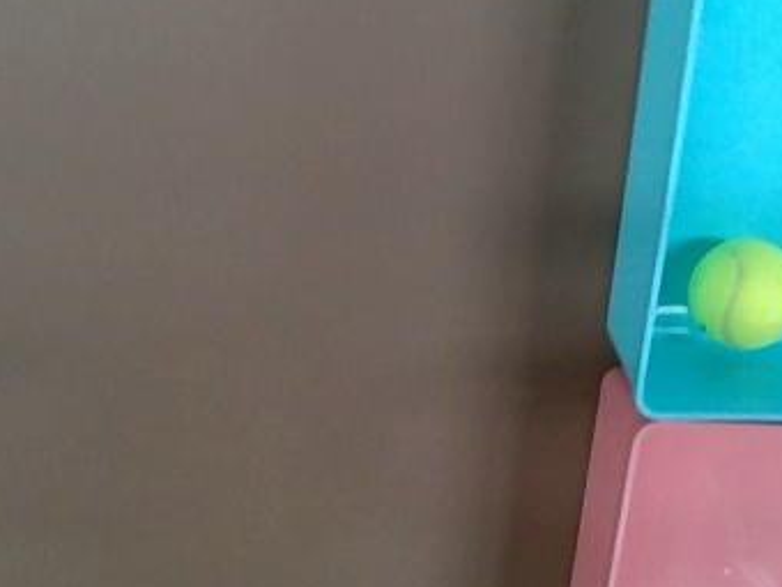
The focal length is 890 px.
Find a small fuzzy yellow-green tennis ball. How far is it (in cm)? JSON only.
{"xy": [748, 279], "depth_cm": 50.7}
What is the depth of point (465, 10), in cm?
50.0
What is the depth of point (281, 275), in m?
0.542
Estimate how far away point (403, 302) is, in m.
0.554
